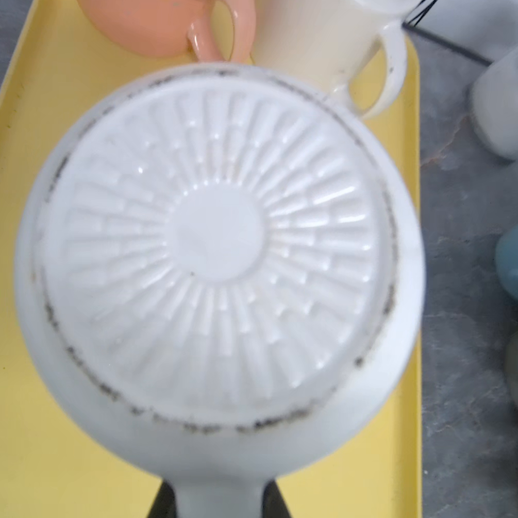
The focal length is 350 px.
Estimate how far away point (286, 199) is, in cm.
7.4
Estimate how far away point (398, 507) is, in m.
0.207
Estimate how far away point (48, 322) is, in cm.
6.6
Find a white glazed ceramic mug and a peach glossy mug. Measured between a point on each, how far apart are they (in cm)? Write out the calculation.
White glazed ceramic mug: at (220, 263), depth ≈ 7.2 cm
Peach glossy mug: at (145, 1), depth ≈ 18.5 cm
Difference in the image plane ≈ 14.0 cm
Depth difference = 18.5 − 7.2 = 11.3 cm
Total distance = √(difference in the image plane² + depth difference²) = √(14.0² + 11.3²) = 18.0 cm
